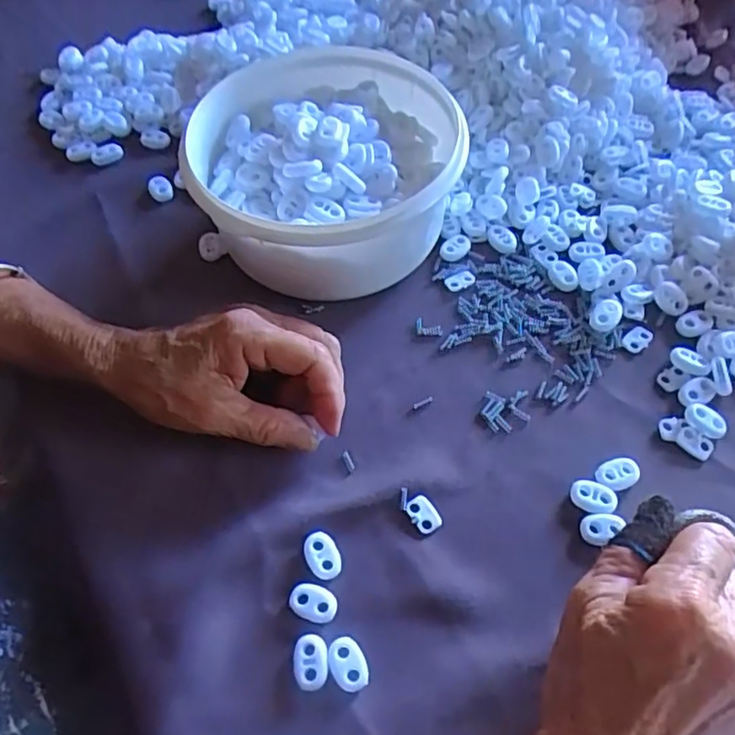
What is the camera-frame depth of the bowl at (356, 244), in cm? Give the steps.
Edges: (179, 158), (468, 158)
True span across the view ≈ 18.2 cm
Span in the image = 468 − 179 = 289 px
Focal length ≈ 620 px
Depth = focal length × true span / span in the image = 620 × 18.2 / 289 = 39.0 cm
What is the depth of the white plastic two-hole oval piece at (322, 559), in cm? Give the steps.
Edges: (311, 533), (334, 579)
True span across the view ≈ 2.5 cm
Span in the image = √((334 − 311)² + (579 − 533)²) = 51 px
Depth = focal length × true span / span in the image = 620 × 2.5 / 51 = 30.4 cm
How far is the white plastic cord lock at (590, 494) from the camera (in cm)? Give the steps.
Edges: (570, 488), (616, 507)
True span across the view ≈ 2.5 cm
Span in the image = √((616 − 570)² + (507 − 488)²) = 50 px
Depth = focal length × true span / span in the image = 620 × 2.5 / 50 = 31.0 cm
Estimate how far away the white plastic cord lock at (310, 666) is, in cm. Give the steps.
Edges: (309, 634), (311, 691)
True span across the view ≈ 2.6 cm
Span in the image = √((311 − 309)² + (691 − 634)²) = 57 px
Depth = focal length × true span / span in the image = 620 × 2.6 / 57 = 28.3 cm
